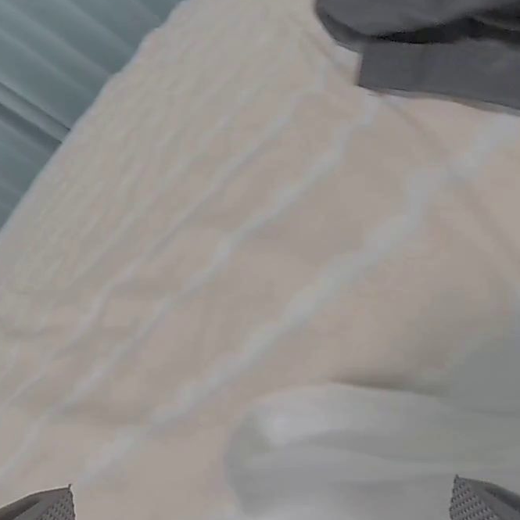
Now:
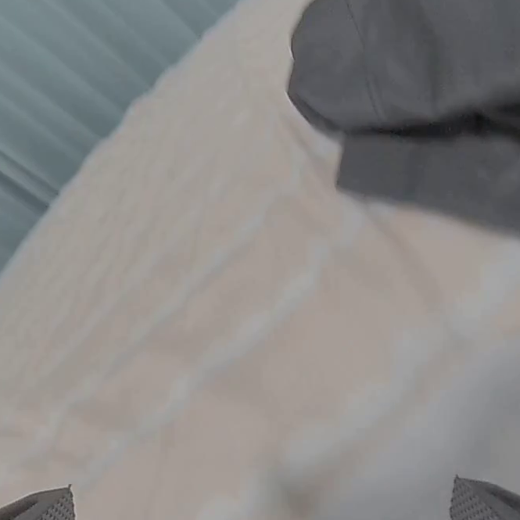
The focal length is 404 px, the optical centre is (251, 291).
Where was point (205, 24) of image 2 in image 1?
out of view
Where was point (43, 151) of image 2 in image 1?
[54, 89]
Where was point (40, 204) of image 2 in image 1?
[53, 140]
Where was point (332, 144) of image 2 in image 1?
[352, 52]
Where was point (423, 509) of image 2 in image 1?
[437, 298]
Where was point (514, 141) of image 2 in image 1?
[501, 40]
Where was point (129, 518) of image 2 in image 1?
[180, 363]
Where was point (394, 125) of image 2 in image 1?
[406, 31]
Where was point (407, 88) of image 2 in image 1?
[416, 0]
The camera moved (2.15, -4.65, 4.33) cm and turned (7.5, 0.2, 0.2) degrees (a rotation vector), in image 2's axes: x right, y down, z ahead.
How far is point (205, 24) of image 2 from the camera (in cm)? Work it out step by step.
In image 1: out of view, so can't triangulate
Depth ≈ 99.8 cm
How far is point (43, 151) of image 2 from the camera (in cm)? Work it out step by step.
In image 1: (54, 89)
Lens distortion: too large to triangulate
Depth ≈ 100.9 cm
